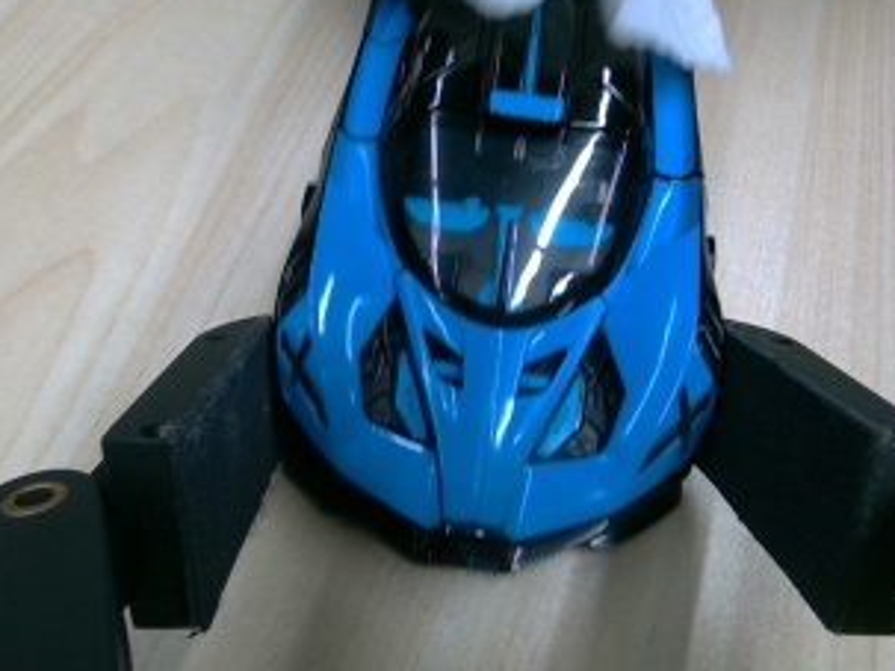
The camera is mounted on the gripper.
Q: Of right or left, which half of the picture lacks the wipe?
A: Left
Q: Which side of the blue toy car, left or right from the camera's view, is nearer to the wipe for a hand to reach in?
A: Right
